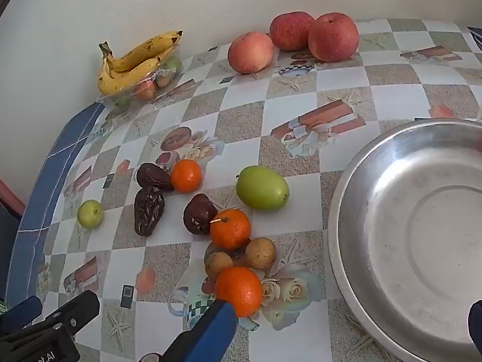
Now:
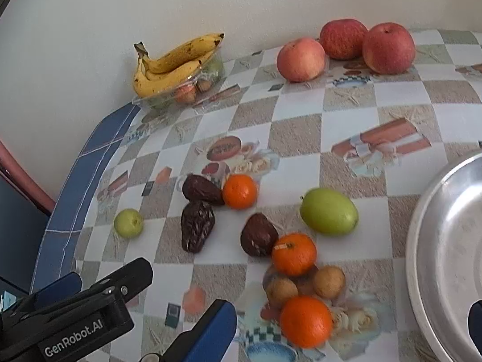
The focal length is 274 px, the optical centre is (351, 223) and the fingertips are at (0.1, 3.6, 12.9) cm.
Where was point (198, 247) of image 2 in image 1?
[149, 229]
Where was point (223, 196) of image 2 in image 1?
[171, 181]
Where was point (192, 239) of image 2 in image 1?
[144, 222]
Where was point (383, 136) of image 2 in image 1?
[319, 118]
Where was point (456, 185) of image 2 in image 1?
[383, 158]
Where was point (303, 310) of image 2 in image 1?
[234, 279]
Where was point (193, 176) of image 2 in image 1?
[146, 164]
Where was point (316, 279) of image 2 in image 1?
[247, 250]
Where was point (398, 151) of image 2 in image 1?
[333, 131]
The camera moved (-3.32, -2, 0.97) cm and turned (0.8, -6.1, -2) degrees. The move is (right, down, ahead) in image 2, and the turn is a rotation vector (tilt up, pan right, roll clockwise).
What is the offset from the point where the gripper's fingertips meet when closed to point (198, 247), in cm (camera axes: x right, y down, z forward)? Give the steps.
Same point in image 1: (149, 229)
Lens distortion: too large to triangulate
Depth ~ 23.3 cm
Right of the camera ~ -14.6 cm
Down from the camera ~ 2.3 cm
Offset = (right, down, depth) - fingertips = (-14.6, 2.3, 23.3) - (0.1, 3.6, 12.9) = (-14.7, -1.3, 10.4) cm
Is that point where the fingertips would close? no
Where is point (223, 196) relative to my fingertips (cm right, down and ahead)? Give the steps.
Same point in image 1: (171, 181)
Lens distortion: too large to triangulate
Depth ~ 24.6 cm
Right of the camera ~ -12.5 cm
Down from the camera ~ -2.7 cm
Offset = (right, down, depth) - fingertips = (-12.5, -2.7, 24.6) - (0.1, 3.6, 12.9) = (-12.6, -6.3, 11.7) cm
Is that point where the fingertips would close? no
